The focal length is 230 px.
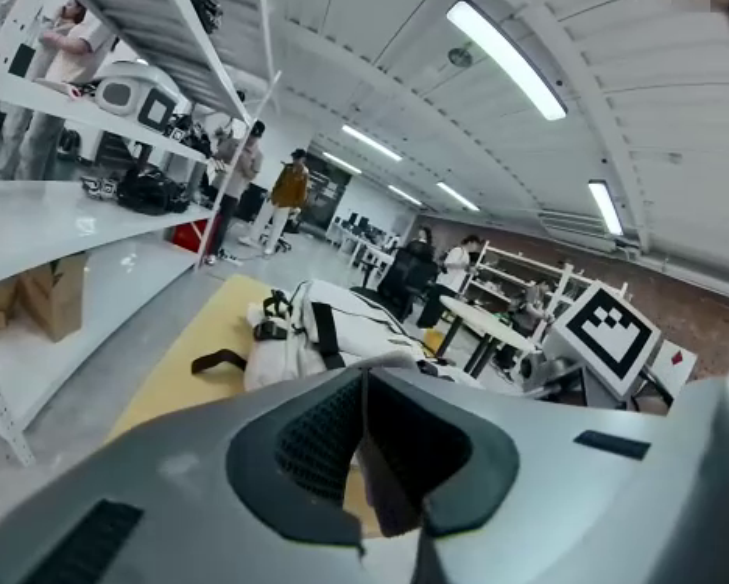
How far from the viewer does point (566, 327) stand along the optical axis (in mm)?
133

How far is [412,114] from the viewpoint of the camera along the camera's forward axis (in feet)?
9.405

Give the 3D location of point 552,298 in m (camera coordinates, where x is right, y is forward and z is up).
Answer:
(3.170, 3.419, -0.204)

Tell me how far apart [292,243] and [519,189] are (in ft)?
15.265

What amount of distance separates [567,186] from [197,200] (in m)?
4.652

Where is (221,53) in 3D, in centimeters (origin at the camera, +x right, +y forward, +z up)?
(-116.9, 112.3, 186.5)

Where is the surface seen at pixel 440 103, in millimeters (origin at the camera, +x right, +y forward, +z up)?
(993, 2353, 2379)

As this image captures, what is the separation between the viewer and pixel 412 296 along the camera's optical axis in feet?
7.343

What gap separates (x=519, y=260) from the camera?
4.136 metres

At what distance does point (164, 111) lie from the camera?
63.9 cm

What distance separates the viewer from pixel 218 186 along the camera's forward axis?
6.390 ft

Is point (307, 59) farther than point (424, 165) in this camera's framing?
No

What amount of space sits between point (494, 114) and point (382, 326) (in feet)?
9.827

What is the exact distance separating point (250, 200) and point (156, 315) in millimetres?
3703

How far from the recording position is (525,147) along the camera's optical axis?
7.743 ft

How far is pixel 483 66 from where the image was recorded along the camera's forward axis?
4.815 ft

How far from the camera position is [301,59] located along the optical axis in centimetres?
232.8

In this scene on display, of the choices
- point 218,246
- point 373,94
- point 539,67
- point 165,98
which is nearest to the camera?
point 165,98

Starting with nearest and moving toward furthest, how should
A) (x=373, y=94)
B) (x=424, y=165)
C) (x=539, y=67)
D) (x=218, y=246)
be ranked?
(x=539, y=67), (x=218, y=246), (x=373, y=94), (x=424, y=165)

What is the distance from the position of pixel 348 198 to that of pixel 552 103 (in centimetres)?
446.8

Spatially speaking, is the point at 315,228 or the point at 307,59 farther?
the point at 315,228

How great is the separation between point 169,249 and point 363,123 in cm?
396.3
